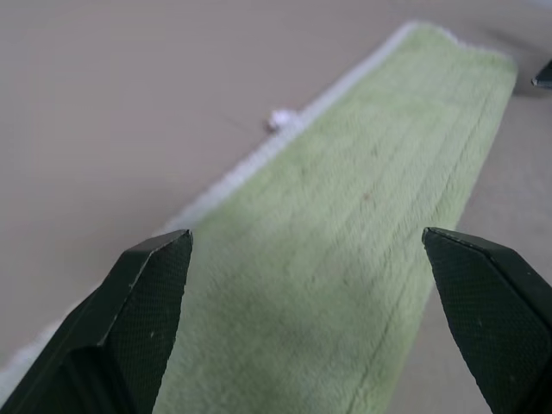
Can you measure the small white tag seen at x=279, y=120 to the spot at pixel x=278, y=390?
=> 15.4 cm
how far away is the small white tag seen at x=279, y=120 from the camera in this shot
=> 21.3 cm
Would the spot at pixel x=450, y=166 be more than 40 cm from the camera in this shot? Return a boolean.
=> False
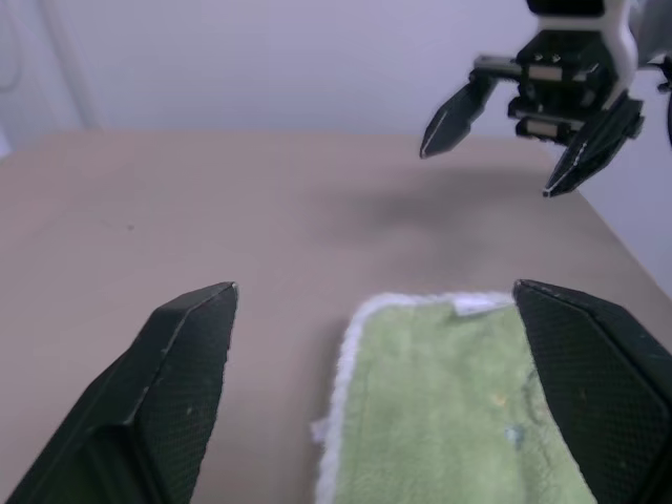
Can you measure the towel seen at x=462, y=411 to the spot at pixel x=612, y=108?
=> 18.0 cm
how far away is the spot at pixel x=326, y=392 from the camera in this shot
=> 21.6 cm
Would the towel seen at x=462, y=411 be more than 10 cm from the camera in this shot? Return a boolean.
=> True
